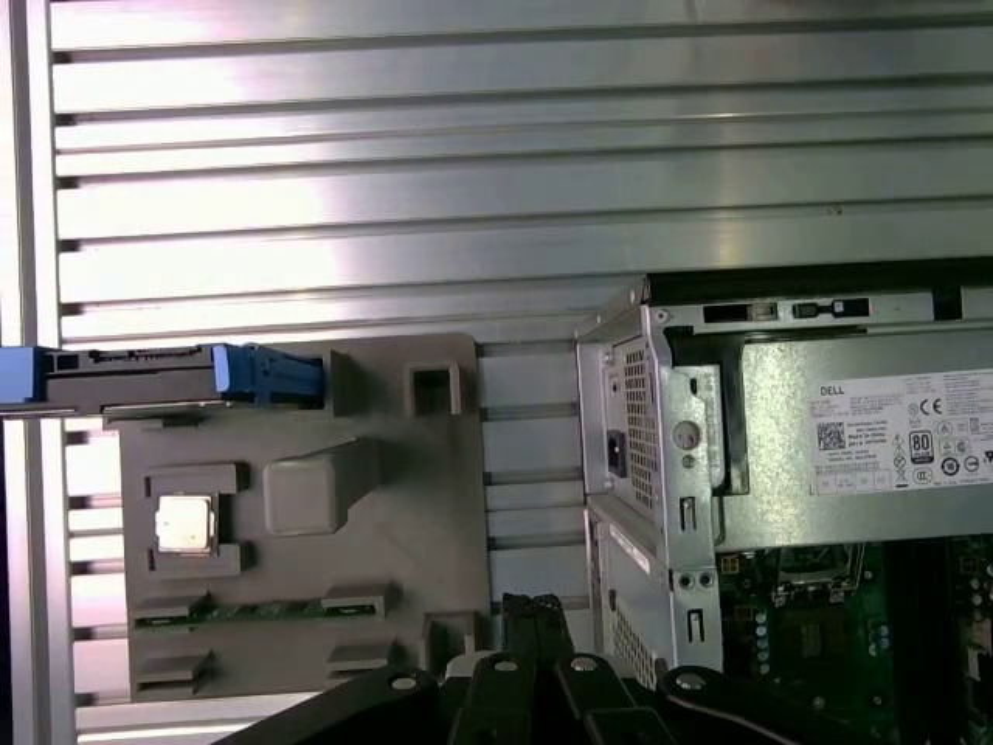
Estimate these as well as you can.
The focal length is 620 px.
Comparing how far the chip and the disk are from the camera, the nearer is the disk.
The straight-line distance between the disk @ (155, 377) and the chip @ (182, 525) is 7 inches.
